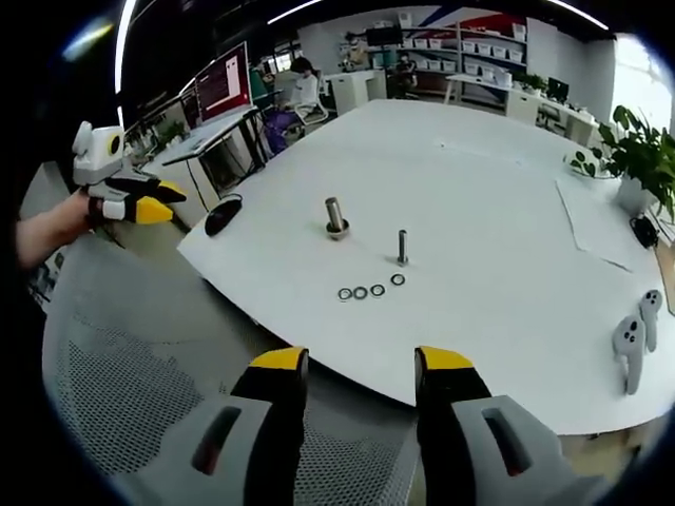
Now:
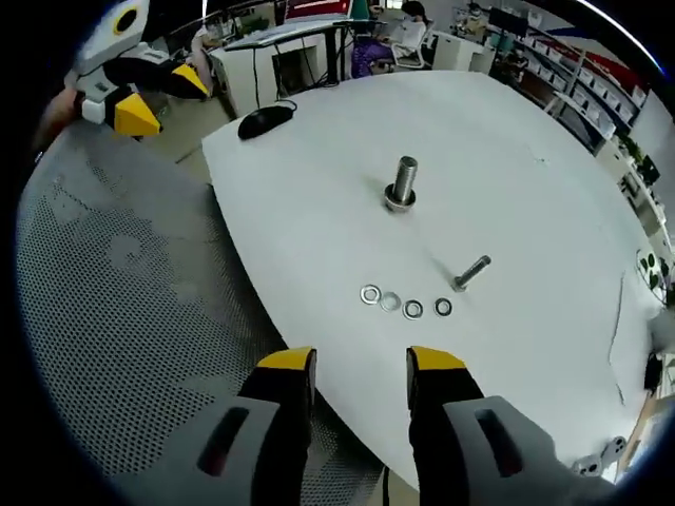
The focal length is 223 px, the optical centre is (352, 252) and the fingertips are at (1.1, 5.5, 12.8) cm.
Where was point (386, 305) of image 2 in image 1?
[358, 296]
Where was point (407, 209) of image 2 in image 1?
[346, 232]
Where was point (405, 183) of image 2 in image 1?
[336, 216]
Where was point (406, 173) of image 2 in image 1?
[333, 209]
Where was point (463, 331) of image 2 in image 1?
[420, 287]
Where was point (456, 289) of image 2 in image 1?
[402, 265]
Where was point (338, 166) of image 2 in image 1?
[289, 226]
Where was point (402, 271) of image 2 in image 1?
[358, 270]
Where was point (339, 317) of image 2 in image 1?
[330, 318]
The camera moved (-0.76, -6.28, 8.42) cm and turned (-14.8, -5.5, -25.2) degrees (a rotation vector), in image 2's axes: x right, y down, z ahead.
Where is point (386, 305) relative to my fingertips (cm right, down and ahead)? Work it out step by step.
Same point in image 1: (358, 296)
Lens distortion: small
Corrected for the turn = (358, 296) rotated by (14.8, 5.5, 25.2) degrees = (372, 243)
Shift in y = 243 − 305 = -62 px
Pixels from centre = 243 − 252 = -9 px
Depth = (focal length × move down − pixels from centre × move ahead) ÷ shift = (223 × (-6.28) − (-9) × 8.42) ÷ (-62) = (-1400.44 − (-75.78)) ÷ (-62) = -1324.66 ÷ (-62) = 21.4 cm
Right of the camera ≈ 3.3 cm
Down from the camera ≈ 5.3 cm
Offset = (right, down, depth) − fingertips = (3.3, 5.3, 21.4) − (1.1, 5.5, 12.8) = (2.2, -0.2, 8.6) cm
Between the fingers? no
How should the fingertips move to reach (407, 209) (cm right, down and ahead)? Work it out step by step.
Same point in image 1: (346, 232)
Lens distortion: small
Corrected for the turn = (346, 232) rotated by (14.8, 5.5, 25.2) degrees = (390, 177)
Shift in y = 177 − 209 = -32 px
Pixels from centre = 177 − 252 = -75 px
Depth = (focal length × move down − pixels from centre × move ahead) ÷ shift = (223 × (-6.28) − (-75) × 8.42) ÷ (-32) = (-1400.44 − (-631.5)) ÷ (-32) = -768.94 ÷ (-32) = 24.0 cm
Right of the camera ≈ 6.1 cm
Down from the camera ≈ -4.8 cm
Offset = (right, down, depth) − fingertips = (6.1, -4.8, 24.0) − (1.1, 5.5, 12.8) = (5.0, -10.3, 11.2) cm
Between the fingers? no
